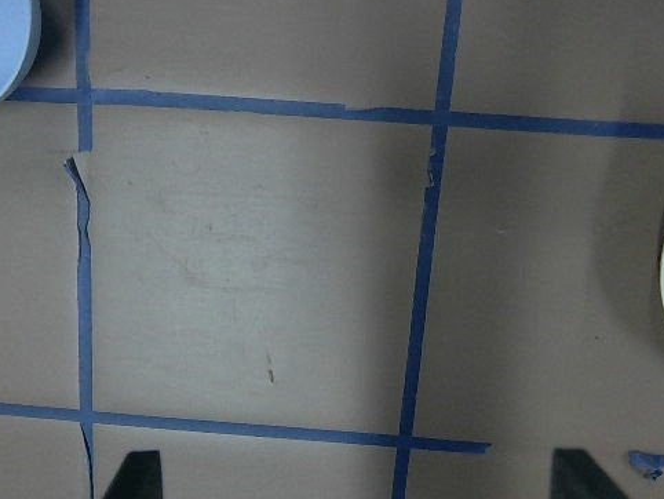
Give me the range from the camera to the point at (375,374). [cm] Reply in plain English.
Somewhere near 47.0 centimeters.
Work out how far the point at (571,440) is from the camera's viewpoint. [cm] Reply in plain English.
48.3 centimeters.
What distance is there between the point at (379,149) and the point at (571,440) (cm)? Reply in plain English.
The distance is about 25.8 centimeters.
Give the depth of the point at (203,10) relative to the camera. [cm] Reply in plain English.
The depth is 41.0 centimeters.
